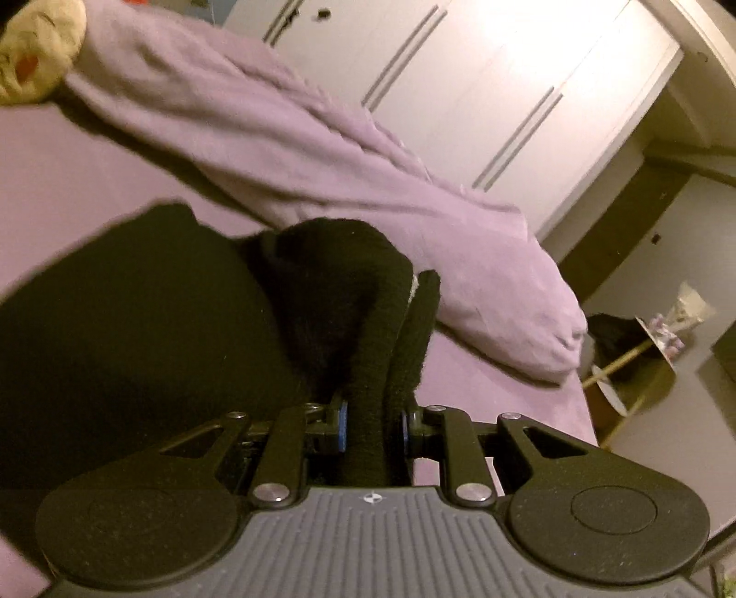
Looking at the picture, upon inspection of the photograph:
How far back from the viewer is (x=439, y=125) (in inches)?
66.64

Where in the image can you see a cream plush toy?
[32, 51]

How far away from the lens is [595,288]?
2608 millimetres

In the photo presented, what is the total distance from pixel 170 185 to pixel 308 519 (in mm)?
470

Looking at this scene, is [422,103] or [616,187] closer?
[422,103]

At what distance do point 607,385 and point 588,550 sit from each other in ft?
6.596

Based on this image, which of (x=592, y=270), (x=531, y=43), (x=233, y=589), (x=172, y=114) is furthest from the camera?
(x=592, y=270)

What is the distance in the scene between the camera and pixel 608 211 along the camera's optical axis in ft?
9.520

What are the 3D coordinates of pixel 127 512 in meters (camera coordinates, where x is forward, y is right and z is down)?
(0.041, -0.043, 0.036)

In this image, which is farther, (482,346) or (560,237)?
(560,237)

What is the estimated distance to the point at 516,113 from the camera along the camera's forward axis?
1574 millimetres

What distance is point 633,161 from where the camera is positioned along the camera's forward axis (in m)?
2.578

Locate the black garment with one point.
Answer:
(364, 322)

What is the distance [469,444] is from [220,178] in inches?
18.20

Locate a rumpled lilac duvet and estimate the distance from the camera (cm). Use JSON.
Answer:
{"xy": [322, 161], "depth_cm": 46.5}

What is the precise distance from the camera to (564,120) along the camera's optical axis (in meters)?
1.520

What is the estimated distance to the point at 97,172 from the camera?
308mm

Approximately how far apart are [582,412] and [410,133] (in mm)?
1688

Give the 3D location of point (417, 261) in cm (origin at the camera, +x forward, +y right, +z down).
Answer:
(45.0, 6.0, -6.7)

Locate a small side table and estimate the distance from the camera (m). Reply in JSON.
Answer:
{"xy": [641, 351], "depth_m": 1.505}

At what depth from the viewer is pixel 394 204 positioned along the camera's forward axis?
494 mm
